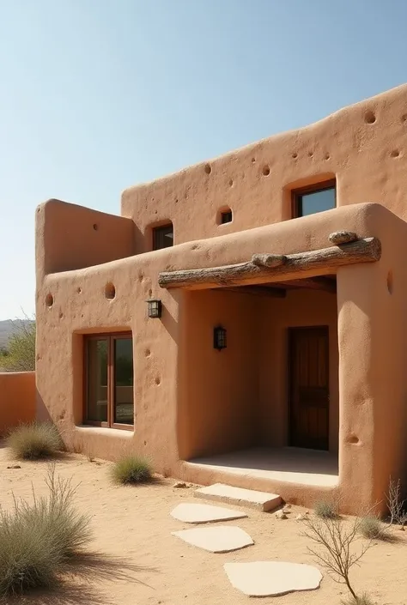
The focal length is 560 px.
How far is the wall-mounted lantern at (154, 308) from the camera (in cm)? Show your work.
Edges: (154, 298), (154, 318)
Physical size ~ 28.6 cm
Apparent size = 318 - 298 = 20 px
Depth = focal length * physical size / apparent size = 560 * 28.6 / 20 = 800.8 cm
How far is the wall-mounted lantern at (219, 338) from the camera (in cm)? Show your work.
Edges: (220, 325), (219, 351)
Physical size ~ 38.8 cm
Apparent size = sqrt((220 - 219)**2 + (351 - 325)**2) = 26 px
Depth = focal length * physical size / apparent size = 560 * 38.8 / 26 = 835.7 cm
